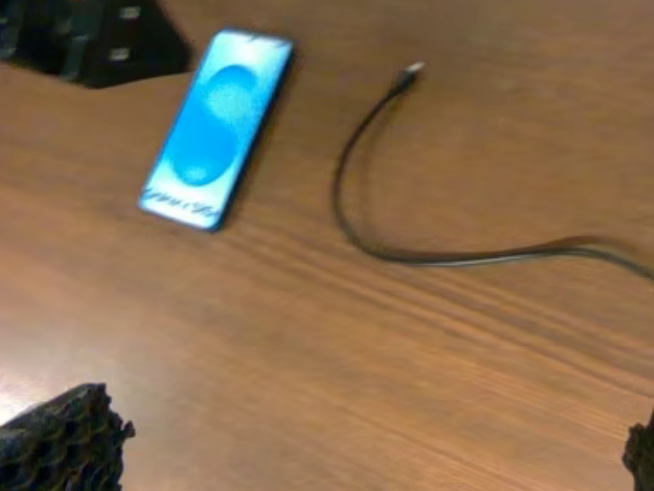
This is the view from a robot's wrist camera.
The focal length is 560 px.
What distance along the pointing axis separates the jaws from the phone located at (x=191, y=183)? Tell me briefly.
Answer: About 12.5 inches, forward only.
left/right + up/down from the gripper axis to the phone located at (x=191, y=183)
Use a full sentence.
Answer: It's 5.8 inches left and 3.2 inches down in the gripper's frame.
